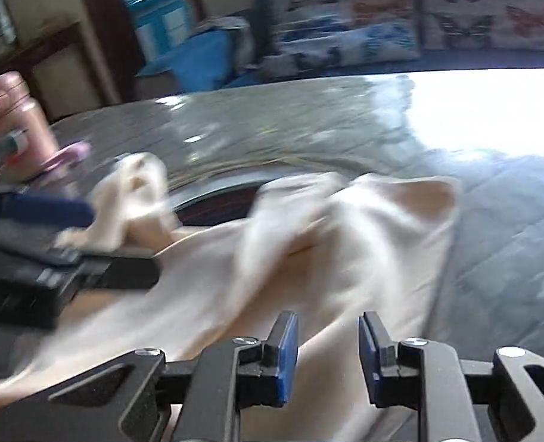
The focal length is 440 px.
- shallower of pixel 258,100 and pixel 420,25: pixel 258,100
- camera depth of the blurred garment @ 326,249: 26 centimeters
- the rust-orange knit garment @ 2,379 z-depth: not found
